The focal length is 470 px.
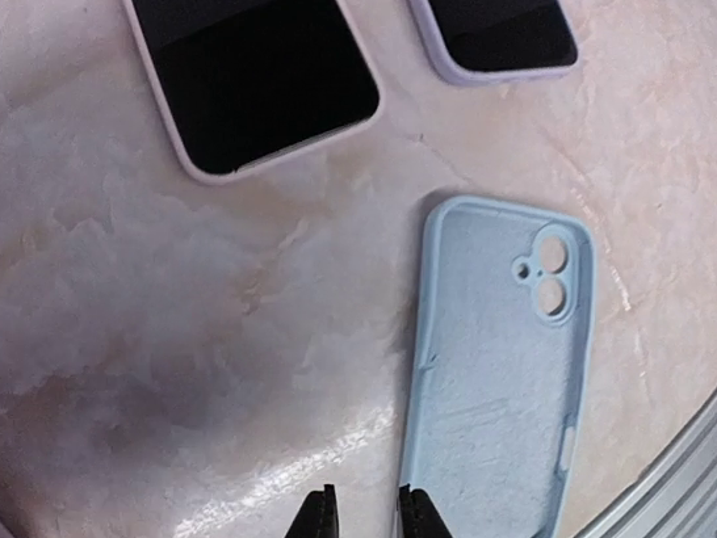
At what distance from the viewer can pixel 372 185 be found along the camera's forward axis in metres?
0.17

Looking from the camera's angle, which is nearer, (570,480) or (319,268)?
(319,268)

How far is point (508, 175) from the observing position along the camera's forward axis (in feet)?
0.59

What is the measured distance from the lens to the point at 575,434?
0.604ft

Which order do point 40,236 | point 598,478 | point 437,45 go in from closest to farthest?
point 40,236 < point 437,45 < point 598,478

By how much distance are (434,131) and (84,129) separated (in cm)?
13.1

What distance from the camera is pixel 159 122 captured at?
0.15 metres

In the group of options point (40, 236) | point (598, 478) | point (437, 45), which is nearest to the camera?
point (40, 236)

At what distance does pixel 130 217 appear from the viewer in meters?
0.15

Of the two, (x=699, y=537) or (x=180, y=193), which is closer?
(x=180, y=193)

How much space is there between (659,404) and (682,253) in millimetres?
80

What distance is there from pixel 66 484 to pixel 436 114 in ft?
0.66

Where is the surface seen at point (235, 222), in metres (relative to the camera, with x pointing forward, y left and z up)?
(0.154, 0.042, 0.016)

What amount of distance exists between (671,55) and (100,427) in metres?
0.34

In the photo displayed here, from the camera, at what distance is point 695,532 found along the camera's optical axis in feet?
0.67

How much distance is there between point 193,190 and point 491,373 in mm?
130

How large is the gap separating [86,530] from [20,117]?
158 millimetres

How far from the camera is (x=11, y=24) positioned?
5.25 inches

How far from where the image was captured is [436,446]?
0.552 feet

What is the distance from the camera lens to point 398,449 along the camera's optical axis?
165 millimetres

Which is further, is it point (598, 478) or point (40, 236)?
point (598, 478)

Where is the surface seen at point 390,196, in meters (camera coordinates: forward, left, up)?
(0.168, -0.012, 0.027)

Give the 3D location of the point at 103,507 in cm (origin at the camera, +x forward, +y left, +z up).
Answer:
(13.8, 9.5, -8.8)
